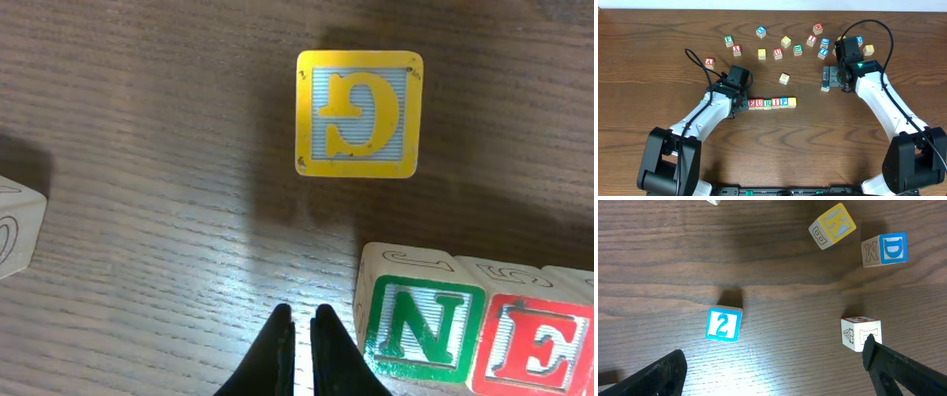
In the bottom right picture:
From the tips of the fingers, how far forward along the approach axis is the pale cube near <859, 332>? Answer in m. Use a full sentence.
Measured along the approach axis, the fingertips are short of the pale cube near <859, 332> by 0.077 meters.
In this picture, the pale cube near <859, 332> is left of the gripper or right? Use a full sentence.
In the photo, the pale cube near <859, 332> is found to the right of the gripper.
